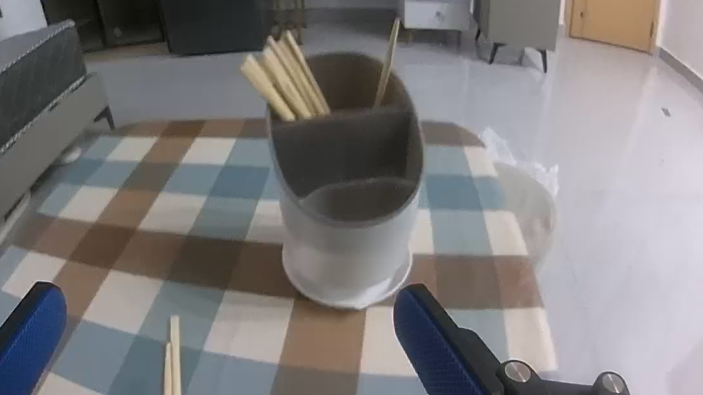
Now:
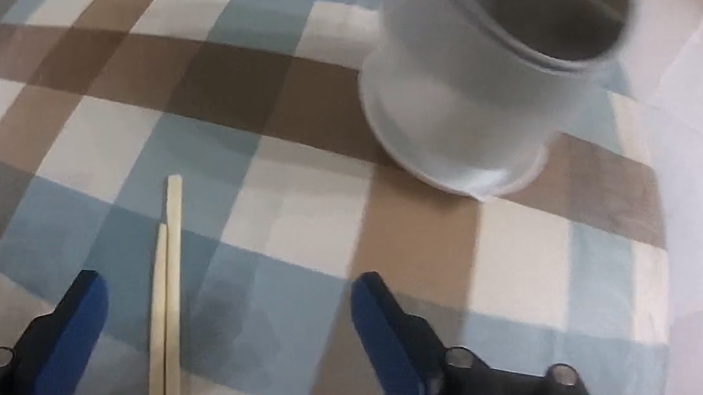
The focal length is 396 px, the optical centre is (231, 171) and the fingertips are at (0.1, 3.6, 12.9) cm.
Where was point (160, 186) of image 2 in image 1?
[165, 323]
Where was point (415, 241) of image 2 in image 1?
[322, 338]
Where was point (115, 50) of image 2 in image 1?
[128, 241]
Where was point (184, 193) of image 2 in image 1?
[180, 325]
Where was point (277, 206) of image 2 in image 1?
[236, 328]
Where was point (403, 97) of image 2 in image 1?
[300, 259]
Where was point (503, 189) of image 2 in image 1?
[380, 299]
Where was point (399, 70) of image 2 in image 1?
[293, 245]
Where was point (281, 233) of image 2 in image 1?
[239, 342]
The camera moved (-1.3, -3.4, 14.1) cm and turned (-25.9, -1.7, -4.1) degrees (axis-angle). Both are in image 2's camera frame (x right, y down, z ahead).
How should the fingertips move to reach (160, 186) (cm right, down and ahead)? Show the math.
Same point in image 1: (165, 323)
Lens distortion: too large to triangulate
Estimated depth ≈ 20.8 cm
Right of the camera = (x - centre x) * depth / focal length = (160 - 231) * 20.8 / 396 = -3.7 cm
Down from the camera = (y - centre y) * depth / focal length = (186 - 171) * 20.8 / 396 = 0.8 cm
Offset = (right, down, depth) - fingertips = (-3.7, 0.8, 20.8) - (0.1, 3.6, 12.9) = (-3.8, -2.8, 7.9) cm
Is that point where the fingertips would close? no
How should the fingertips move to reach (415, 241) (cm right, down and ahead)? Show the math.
Same point in image 1: (322, 338)
Lens distortion: too large to triangulate
Estimated depth ≈ 17.4 cm
Right of the camera ≈ 8.9 cm
Down from the camera ≈ 3.4 cm
Offset = (right, down, depth) - fingertips = (8.9, 3.4, 17.4) - (0.1, 3.6, 12.9) = (8.8, -0.2, 4.5) cm
Is that point where the fingertips would close? no
